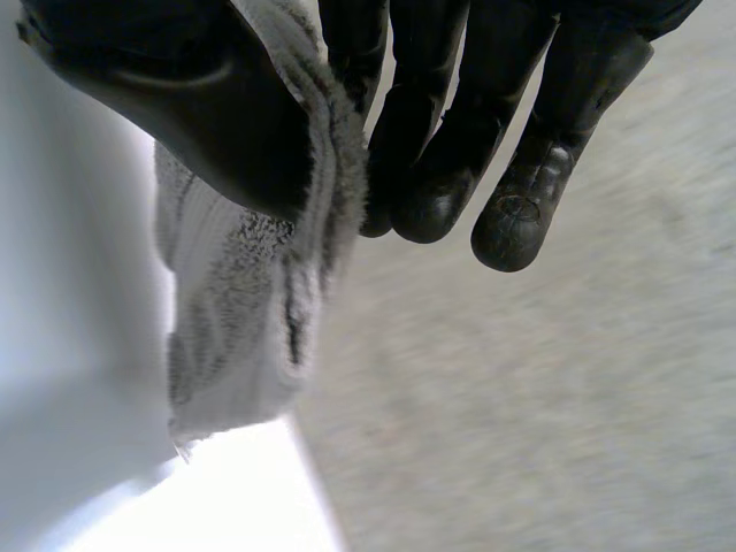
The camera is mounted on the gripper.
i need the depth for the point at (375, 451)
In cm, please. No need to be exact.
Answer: Depth: 62cm.
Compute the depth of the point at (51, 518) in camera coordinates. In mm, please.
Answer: It's about 334mm away.
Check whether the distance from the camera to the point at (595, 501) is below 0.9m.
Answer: Yes
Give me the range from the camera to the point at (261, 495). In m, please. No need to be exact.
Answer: The camera is 0.53m from the point at (261, 495).
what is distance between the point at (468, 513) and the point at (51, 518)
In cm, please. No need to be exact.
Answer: Roughly 46cm in a straight line.
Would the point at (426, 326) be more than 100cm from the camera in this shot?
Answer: No
